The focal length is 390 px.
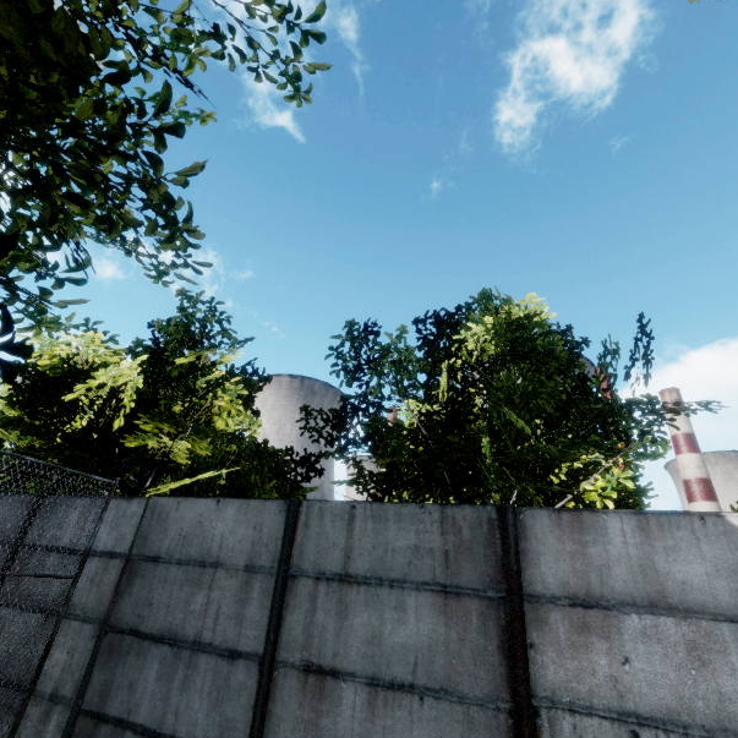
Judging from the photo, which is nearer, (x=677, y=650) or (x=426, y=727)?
(x=677, y=650)

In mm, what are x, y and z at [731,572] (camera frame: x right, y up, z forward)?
(3531, -1983, 3764)

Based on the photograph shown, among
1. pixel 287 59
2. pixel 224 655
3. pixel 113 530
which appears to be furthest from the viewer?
pixel 113 530

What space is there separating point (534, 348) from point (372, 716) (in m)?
9.16

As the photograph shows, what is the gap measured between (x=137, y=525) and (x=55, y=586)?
167 centimetres

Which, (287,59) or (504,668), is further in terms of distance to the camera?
(504,668)

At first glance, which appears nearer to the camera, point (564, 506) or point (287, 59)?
point (287, 59)

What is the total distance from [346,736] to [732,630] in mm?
3930

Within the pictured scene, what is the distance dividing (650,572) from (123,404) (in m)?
9.72

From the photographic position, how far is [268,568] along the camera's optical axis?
5302 millimetres

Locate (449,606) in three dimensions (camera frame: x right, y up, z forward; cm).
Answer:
(91, -266, 435)

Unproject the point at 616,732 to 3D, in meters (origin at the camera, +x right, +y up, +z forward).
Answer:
(2.25, -3.30, 3.52)

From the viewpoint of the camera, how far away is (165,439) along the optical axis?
8.69 meters

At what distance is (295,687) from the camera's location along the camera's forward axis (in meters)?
4.54

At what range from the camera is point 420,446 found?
9.82m

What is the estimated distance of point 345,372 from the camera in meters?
9.38

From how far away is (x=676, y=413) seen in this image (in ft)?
21.5

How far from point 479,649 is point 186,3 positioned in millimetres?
6325

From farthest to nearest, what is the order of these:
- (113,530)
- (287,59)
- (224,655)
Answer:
(113,530), (224,655), (287,59)

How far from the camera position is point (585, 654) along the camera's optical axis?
152 inches

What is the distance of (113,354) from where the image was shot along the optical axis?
8239 mm

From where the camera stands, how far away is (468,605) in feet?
14.1

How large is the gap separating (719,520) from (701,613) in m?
0.93
